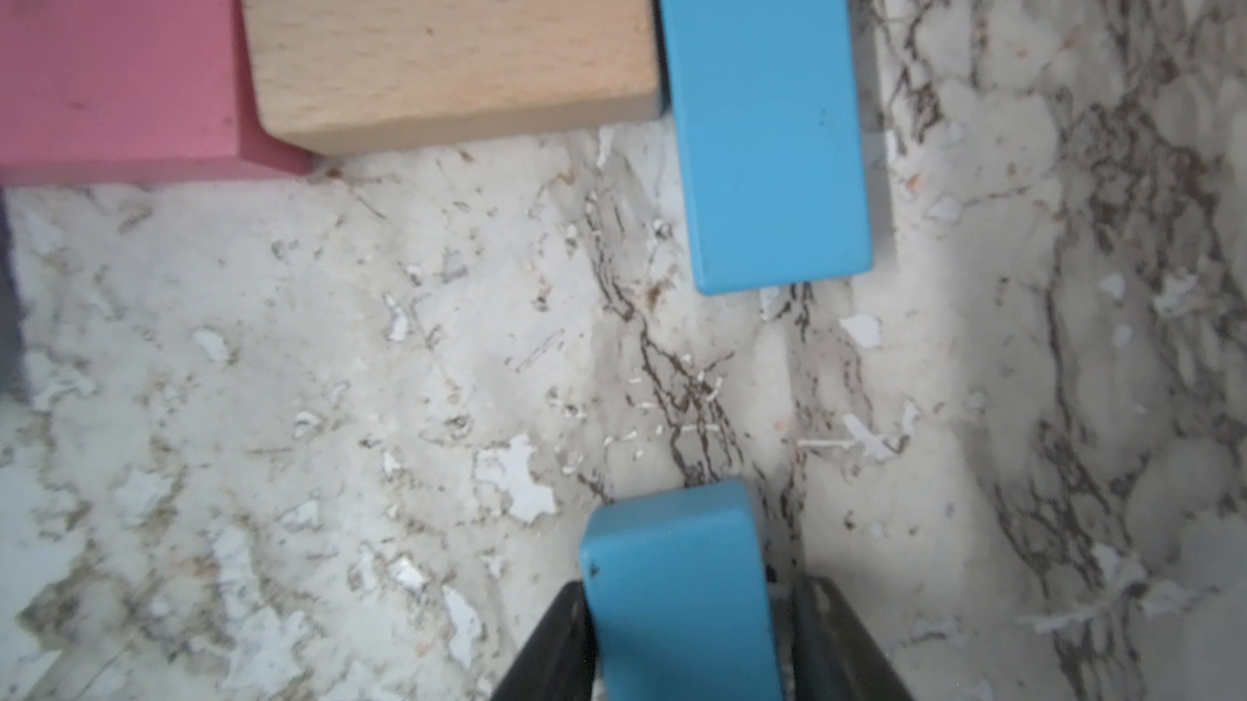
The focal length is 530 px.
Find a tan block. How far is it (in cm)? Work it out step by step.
Position in the image: (443, 24)
Edges: (249, 45), (651, 0)
Size in the image = √((651 - 249)² + (45 - 0)²) = 405 px
Physical size ≈ 6.0 cm
Distance from the camera = focal length · physical size / size in the image = 530 · 6.0 / 405 = 7.9 cm
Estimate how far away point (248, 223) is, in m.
0.09
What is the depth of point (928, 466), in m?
0.10
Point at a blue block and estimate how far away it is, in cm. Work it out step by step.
Position in the image: (674, 574)
Edges: (601, 663), (772, 633)
Size in the image = √((772 - 601)² + (663 - 633)²) = 174 px
Physical size ≈ 2.7 cm
Distance from the camera = focal length · physical size / size in the image = 530 · 2.7 / 174 = 8.2 cm
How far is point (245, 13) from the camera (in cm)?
7.8
